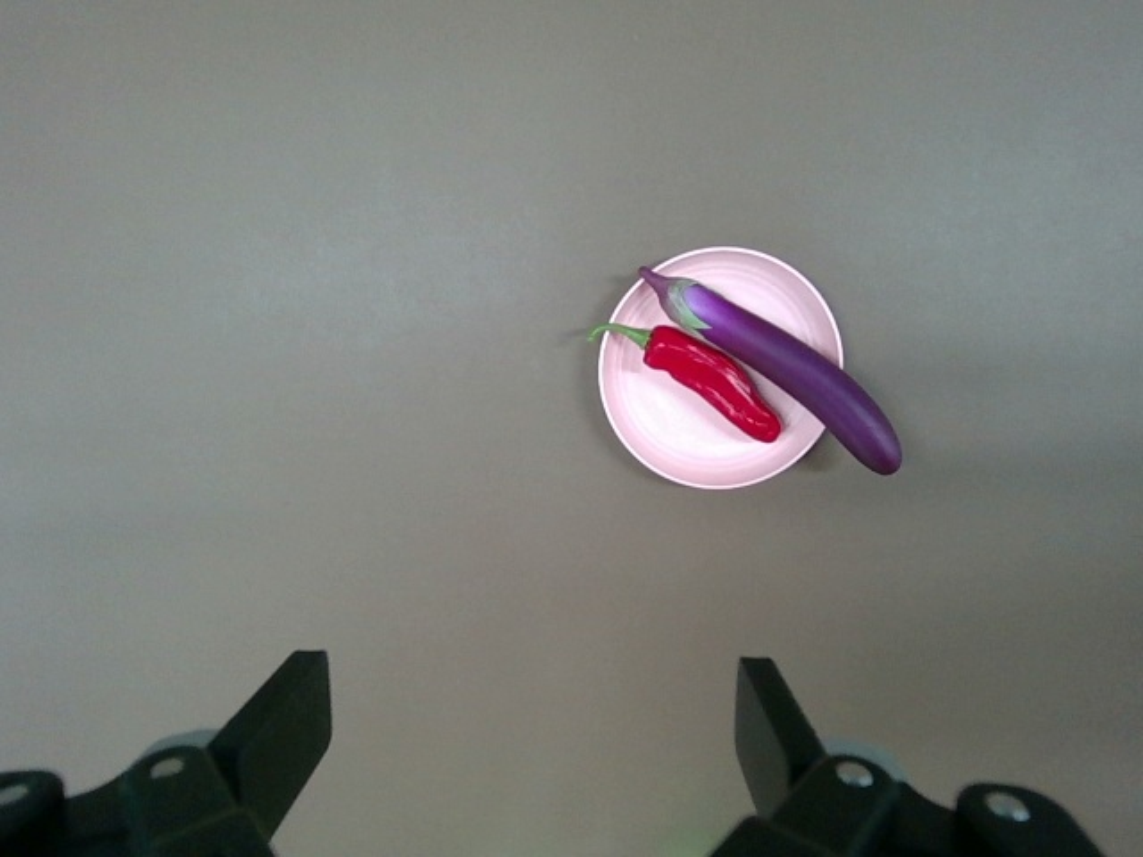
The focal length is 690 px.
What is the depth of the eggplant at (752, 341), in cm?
52.9
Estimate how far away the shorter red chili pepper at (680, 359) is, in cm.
56.6
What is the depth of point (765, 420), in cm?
56.6
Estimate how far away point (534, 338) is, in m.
0.597
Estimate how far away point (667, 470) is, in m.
0.583
